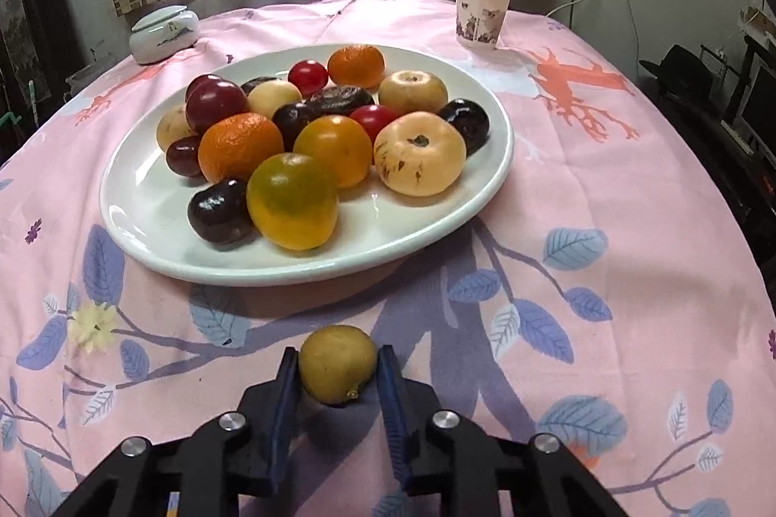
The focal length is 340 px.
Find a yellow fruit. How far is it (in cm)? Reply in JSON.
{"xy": [290, 191], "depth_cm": 13.0}
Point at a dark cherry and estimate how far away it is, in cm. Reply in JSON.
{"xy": [468, 116], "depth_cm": 16.2}
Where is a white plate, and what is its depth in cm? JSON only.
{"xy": [144, 201], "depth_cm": 18.2}
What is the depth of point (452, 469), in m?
0.06
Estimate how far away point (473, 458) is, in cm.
6.3
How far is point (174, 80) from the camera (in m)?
0.33
